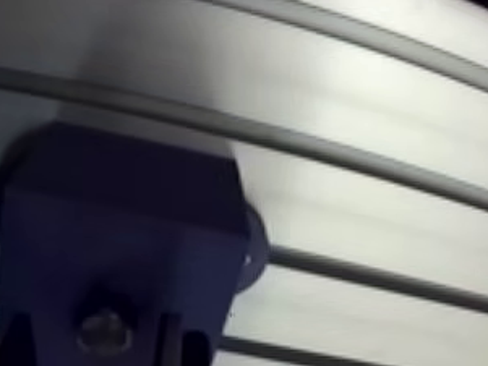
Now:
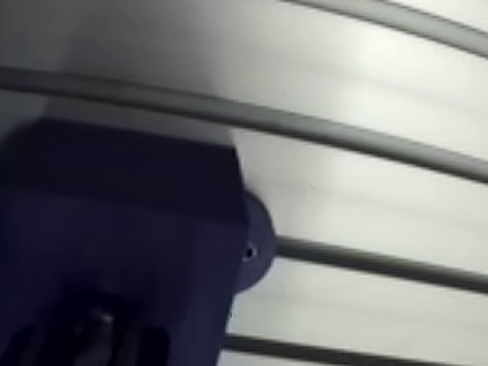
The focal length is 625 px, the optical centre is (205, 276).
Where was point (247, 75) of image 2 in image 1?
[246, 91]
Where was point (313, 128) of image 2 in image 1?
[306, 145]
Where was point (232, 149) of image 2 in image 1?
[233, 162]
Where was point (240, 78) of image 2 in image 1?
[240, 94]
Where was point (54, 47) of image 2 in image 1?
[66, 55]
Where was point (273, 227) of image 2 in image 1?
[266, 236]
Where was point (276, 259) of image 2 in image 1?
[267, 266]
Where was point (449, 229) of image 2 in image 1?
[428, 244]
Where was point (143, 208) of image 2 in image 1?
[149, 215]
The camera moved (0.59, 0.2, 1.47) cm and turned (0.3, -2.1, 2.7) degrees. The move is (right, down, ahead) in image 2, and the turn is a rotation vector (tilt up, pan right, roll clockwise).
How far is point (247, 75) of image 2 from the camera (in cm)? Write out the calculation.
In image 1: (246, 91)
Lens distortion: too large to triangulate
Depth by eye ≈ 21.6 cm
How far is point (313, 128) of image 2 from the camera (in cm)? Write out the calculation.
In image 1: (306, 145)
Lens distortion: small
Without the rotation = (306, 145) rotated by (-0.3, 2.1, -2.7) degrees = (323, 142)
Shift in y = 142 − 128 = 14 px
Pixels from centre = 142 − 276 = -134 px
Depth = (focal length × move down − pixels from centre × move ahead) / shift = (625 × 0.2 − (-134) × 1.47) / 14 = (125 − (-196.98)) / 14 = 321.98 / 14 = 23.0 cm
